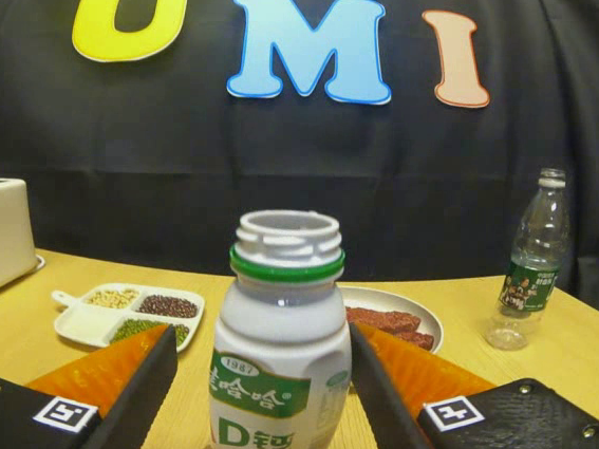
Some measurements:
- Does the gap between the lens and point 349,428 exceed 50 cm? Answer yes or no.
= No
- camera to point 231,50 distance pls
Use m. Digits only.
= 0.60
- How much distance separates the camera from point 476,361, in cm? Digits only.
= 30
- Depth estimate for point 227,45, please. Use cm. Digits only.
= 60
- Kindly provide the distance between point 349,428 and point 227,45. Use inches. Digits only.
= 29
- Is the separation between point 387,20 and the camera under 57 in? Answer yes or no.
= Yes
